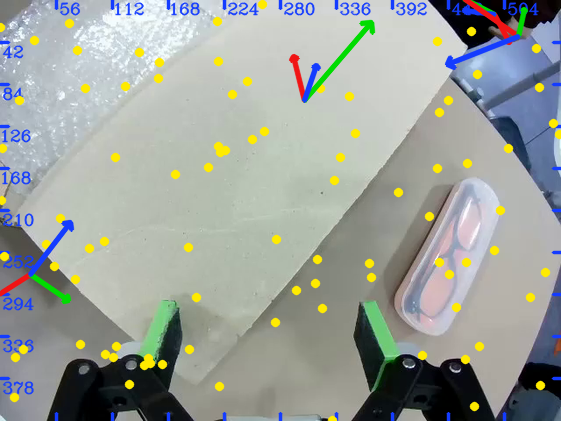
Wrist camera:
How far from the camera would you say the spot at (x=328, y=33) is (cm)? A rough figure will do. About 16cm
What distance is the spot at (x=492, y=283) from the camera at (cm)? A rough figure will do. About 28cm
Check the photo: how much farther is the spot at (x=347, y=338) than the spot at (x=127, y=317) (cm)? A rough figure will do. About 12cm
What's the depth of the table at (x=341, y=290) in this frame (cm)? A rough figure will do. About 25cm
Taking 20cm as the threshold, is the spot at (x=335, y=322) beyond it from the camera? Yes
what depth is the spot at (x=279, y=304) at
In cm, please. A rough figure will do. About 24cm
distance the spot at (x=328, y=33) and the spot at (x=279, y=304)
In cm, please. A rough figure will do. About 19cm
